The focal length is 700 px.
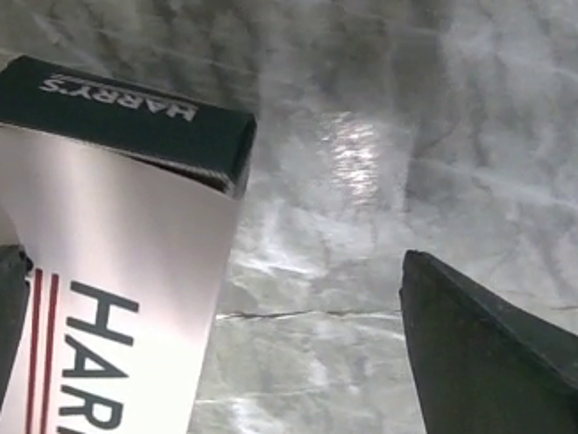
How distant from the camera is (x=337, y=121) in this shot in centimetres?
15.3

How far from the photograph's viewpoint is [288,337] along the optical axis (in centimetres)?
19.5

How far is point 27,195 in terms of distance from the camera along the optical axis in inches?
5.32

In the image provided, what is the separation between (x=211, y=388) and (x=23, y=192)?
0.100m

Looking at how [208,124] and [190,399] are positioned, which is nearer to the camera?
[208,124]

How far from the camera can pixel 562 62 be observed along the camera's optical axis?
14.0cm

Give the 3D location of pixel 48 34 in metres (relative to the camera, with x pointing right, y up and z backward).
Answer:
(-0.053, 0.040, -0.147)

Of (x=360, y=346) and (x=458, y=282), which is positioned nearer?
(x=458, y=282)

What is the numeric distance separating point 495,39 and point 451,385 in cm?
6.7

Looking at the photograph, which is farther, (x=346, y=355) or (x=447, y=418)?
(x=346, y=355)

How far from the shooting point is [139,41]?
0.479ft

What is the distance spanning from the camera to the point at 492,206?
16.2 cm

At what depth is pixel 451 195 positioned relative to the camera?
16.1cm

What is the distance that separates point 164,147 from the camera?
0.130 m

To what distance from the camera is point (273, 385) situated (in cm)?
20.8

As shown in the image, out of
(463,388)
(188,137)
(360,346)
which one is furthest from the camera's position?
(360,346)

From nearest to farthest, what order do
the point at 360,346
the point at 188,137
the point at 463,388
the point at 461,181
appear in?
the point at 463,388
the point at 188,137
the point at 461,181
the point at 360,346

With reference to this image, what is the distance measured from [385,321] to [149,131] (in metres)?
0.087

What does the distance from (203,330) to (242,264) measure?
0.111 ft

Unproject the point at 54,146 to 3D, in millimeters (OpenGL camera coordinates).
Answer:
(-45, 13, -129)

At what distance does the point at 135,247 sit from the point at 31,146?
28mm

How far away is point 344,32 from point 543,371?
0.080 m

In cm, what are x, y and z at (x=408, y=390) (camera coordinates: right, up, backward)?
(3.4, -4.9, -20.2)
